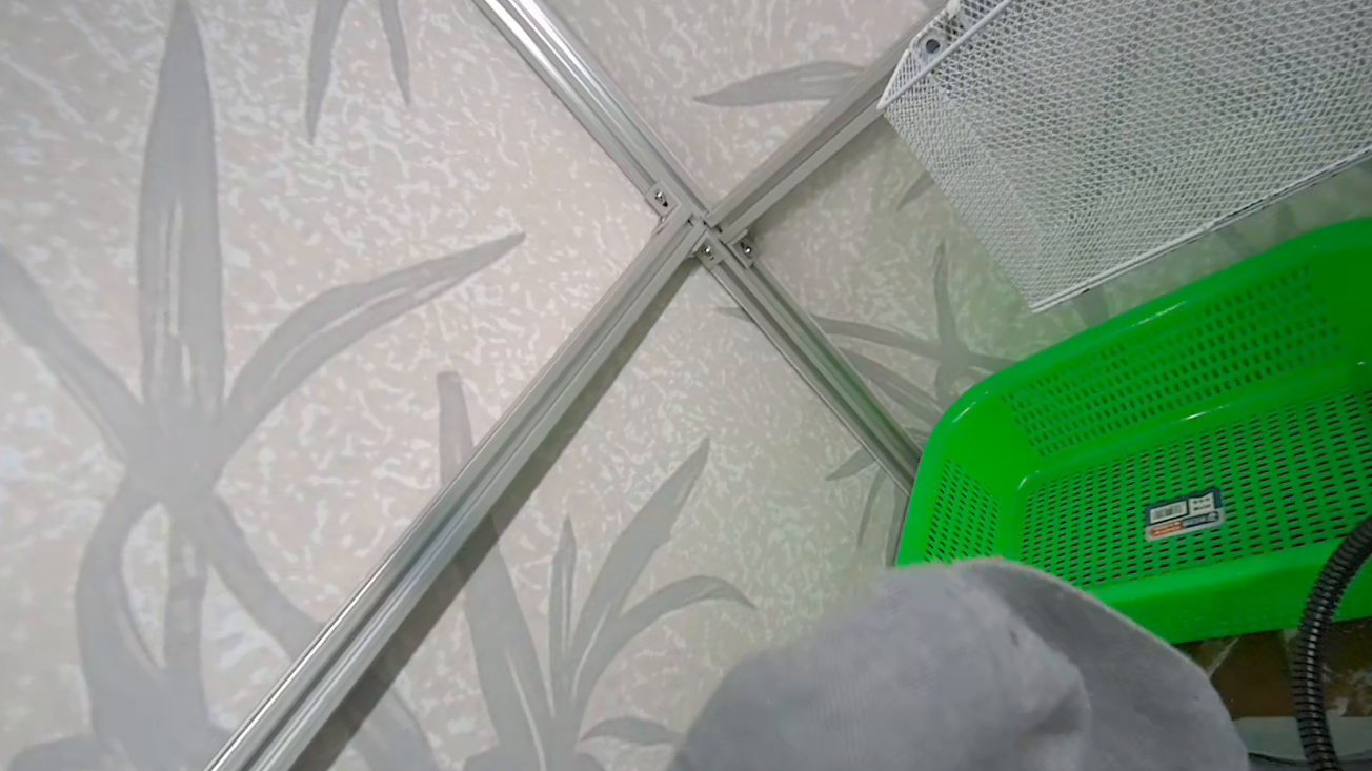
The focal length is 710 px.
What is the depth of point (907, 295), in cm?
67.0
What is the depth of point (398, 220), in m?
0.517
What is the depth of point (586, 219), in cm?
62.4
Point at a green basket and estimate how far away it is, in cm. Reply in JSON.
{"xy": [1170, 462], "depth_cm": 57.4}
